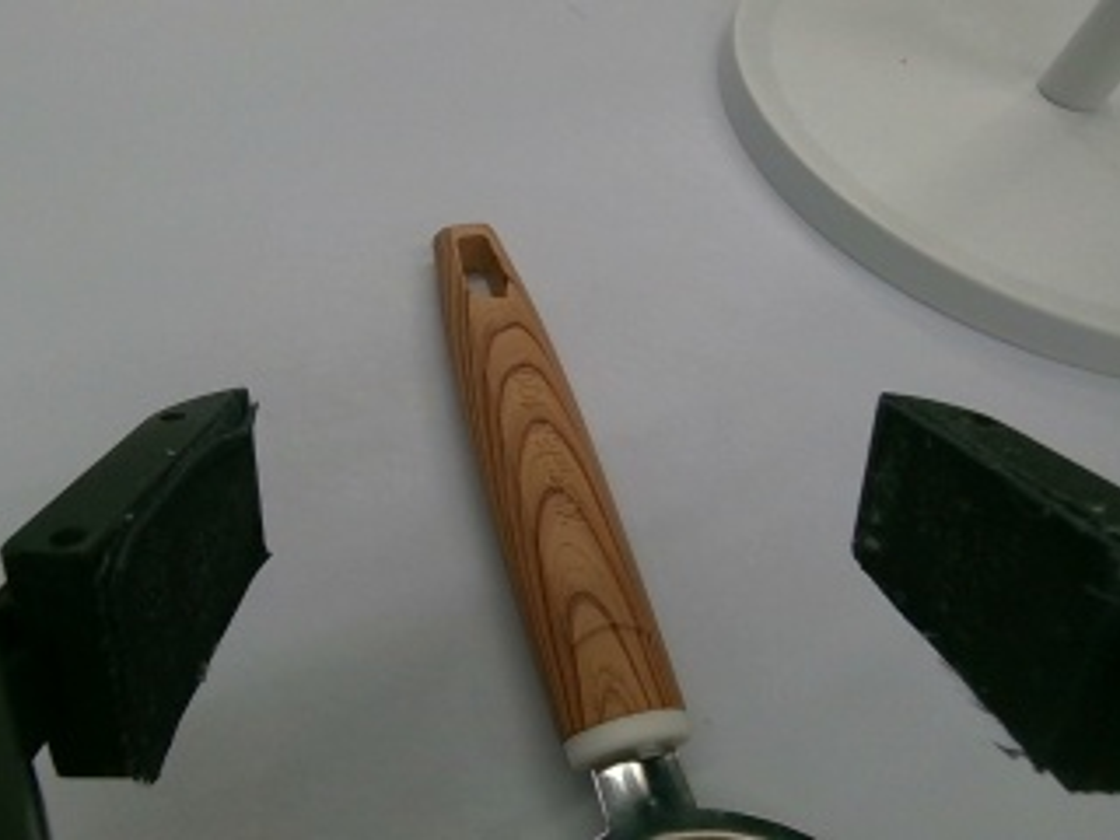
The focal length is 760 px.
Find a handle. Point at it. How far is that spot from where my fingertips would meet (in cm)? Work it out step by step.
Where the fingertips would meet: at (547, 471), depth ≈ 11.4 cm
Handle: at (603, 663), depth ≈ 12.0 cm
Forward = object depth − fingertip depth = 12.0 − 11.4 = 0.6 cm
Right of the fingertips ≈ 1.0 cm
Down from the fingertips ≈ 3.1 cm
Total distance = √(forward² + right² + down²) = √(0.6² + 1.0² + 3.1²) = 3.3 cm
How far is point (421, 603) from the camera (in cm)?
14.5
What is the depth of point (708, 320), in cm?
18.8
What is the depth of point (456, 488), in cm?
15.8
